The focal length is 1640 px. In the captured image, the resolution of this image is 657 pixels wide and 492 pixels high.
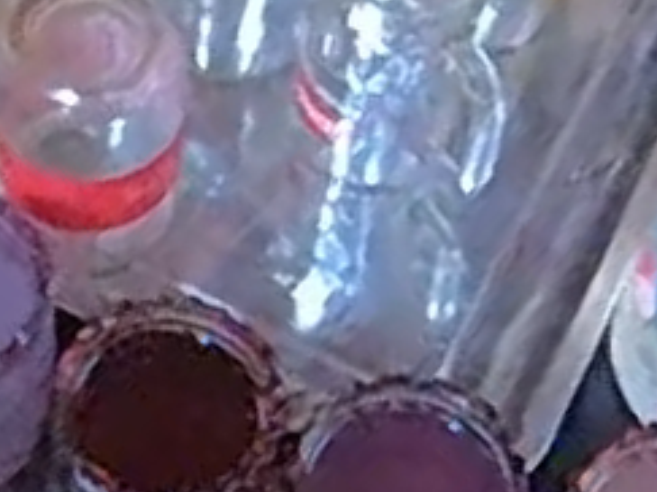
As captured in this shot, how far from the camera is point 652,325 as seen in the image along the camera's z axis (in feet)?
2.085

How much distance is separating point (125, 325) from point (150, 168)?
11.8 cm

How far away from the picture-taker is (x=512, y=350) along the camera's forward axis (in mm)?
747

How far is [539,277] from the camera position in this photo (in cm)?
74.4

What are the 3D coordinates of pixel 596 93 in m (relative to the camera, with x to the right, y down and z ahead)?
(0.122, -0.071, 0.774)

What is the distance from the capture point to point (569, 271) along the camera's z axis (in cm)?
74.8

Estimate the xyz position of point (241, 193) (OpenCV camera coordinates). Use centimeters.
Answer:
(-3.9, -2.4, 73.5)

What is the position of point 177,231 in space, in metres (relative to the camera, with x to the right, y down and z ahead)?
(-0.066, -0.006, 0.712)

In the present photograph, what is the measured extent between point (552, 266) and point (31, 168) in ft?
0.799

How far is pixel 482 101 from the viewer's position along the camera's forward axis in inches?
26.16

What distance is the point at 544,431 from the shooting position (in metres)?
0.646

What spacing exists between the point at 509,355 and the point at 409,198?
0.274 ft

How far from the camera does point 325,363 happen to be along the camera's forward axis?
693 mm

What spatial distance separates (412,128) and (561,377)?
0.446ft

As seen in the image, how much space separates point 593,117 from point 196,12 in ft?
0.620

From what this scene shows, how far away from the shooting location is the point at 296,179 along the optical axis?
755 mm

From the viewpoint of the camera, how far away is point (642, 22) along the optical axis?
788 mm
